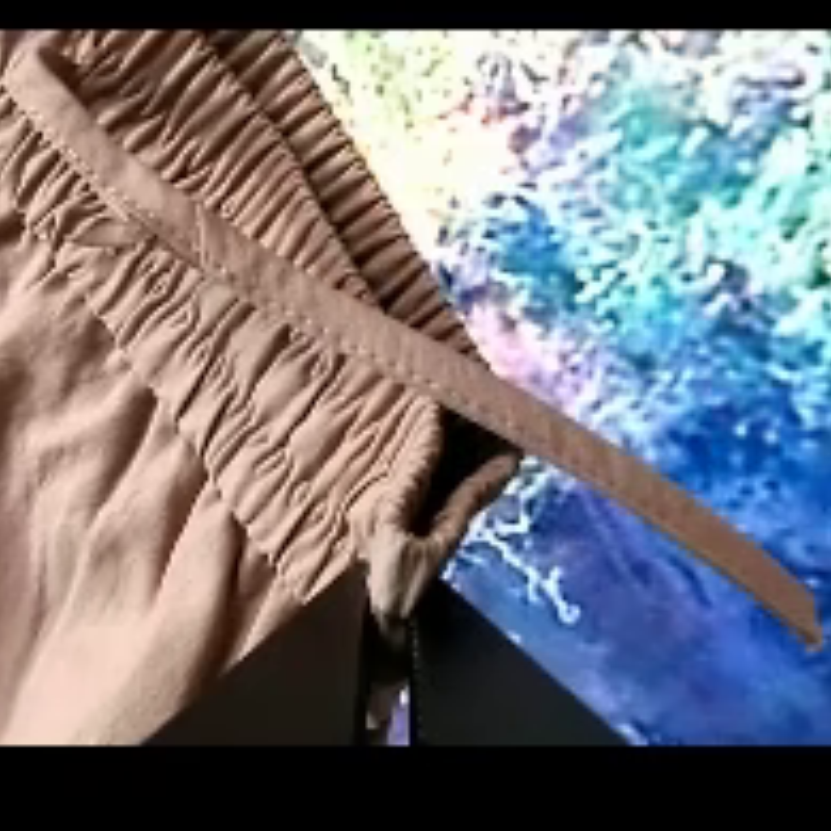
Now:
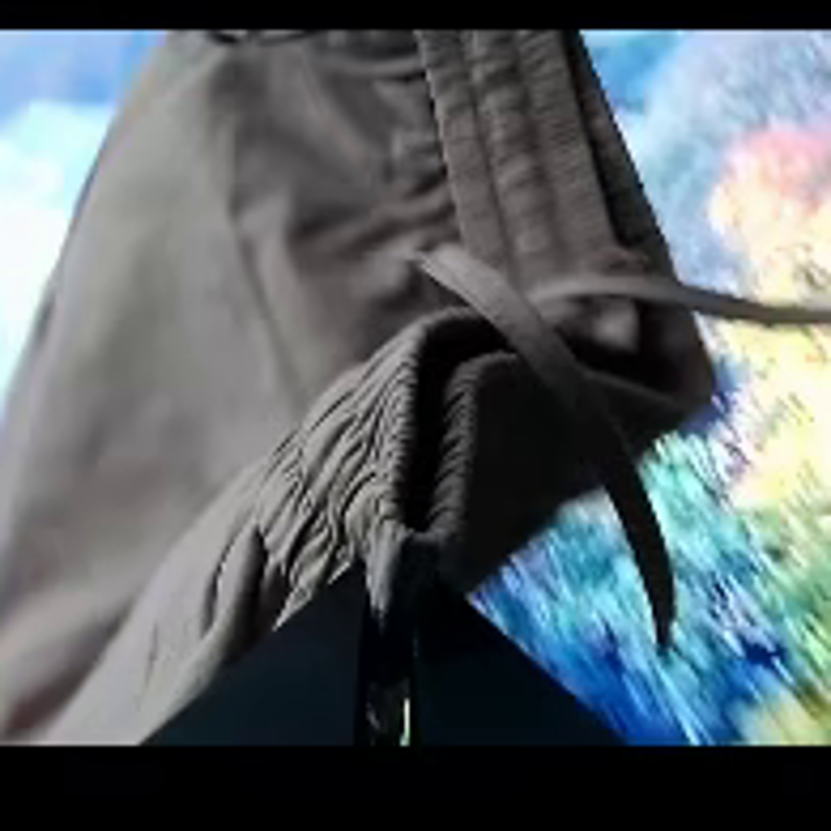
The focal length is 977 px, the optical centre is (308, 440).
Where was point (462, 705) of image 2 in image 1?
on the gripper
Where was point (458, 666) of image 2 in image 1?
on the gripper
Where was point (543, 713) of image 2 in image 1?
on the gripper
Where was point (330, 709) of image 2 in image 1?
on the gripper
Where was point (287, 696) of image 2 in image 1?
on the gripper
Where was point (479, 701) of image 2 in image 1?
on the gripper
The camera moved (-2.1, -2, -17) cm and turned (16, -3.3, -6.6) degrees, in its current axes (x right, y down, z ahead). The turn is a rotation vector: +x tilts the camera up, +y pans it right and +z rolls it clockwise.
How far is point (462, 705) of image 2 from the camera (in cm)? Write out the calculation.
Same point in image 1: it moves with the camera, so can't triangulate
Depth by eye ~ 11.2 cm
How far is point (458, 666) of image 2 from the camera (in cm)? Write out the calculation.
Same point in image 1: it moves with the camera, so can't triangulate
Depth by eye ~ 12.2 cm
